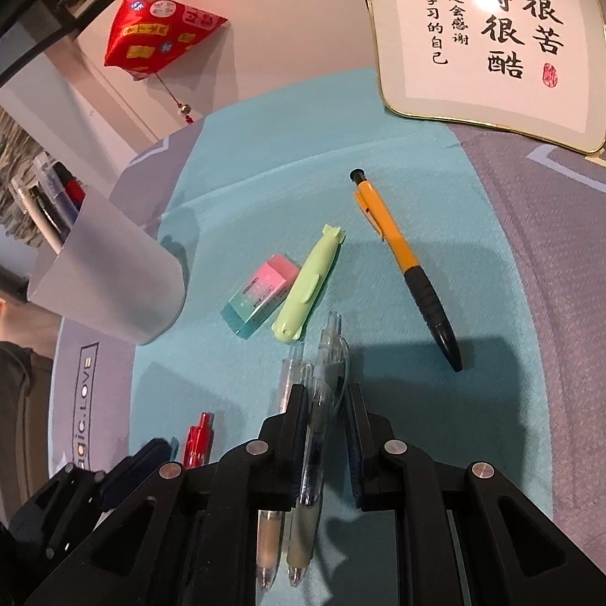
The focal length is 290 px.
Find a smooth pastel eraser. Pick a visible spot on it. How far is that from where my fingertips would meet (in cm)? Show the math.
Where the fingertips would meet: at (329, 397), depth ≈ 12.9 cm
Smooth pastel eraser: at (271, 283), depth ≈ 14.8 cm
Forward = object depth − fingertip depth = 14.8 − 12.9 = 1.9 cm
Right of the fingertips ≈ -3.0 cm
Down from the fingertips ≈ -5.5 cm
Straight-line distance = √(forward² + right² + down²) = √(1.9² + (-3.0)² + (-5.5)²) = 6.5 cm
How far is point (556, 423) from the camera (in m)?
0.10
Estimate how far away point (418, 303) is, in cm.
13.0
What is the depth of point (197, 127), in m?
0.28
